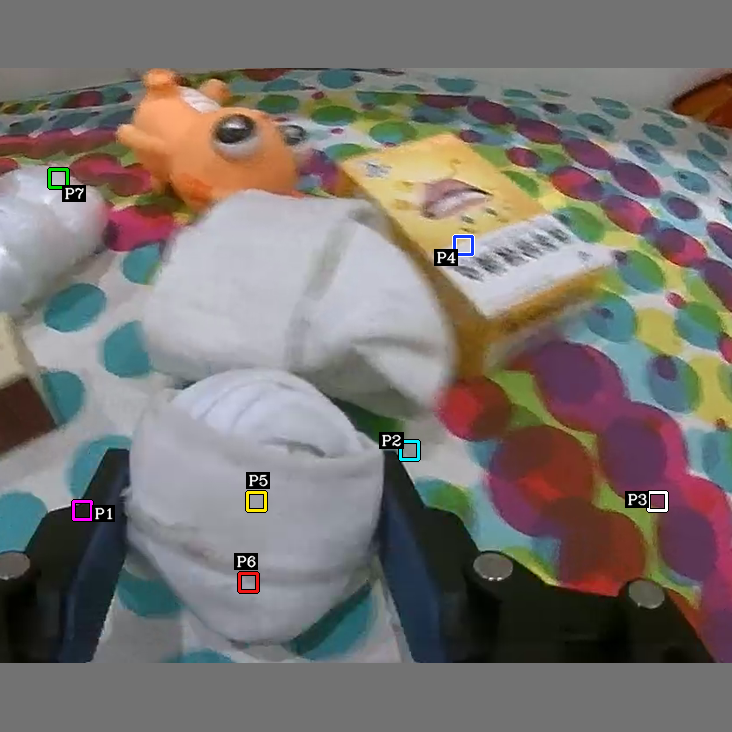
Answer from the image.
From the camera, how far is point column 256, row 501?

9.2 cm.

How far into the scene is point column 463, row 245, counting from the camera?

15.7 cm.

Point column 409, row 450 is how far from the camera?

15.0 cm.

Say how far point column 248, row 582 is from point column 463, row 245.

11.0 cm.

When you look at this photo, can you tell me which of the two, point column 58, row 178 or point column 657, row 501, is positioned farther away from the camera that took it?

Point column 58, row 178.

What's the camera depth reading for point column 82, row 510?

8.6 cm.

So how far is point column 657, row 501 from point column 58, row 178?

22.8 cm.

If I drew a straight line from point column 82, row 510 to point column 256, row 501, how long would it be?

3.2 cm.

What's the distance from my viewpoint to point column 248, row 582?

9.3 cm.

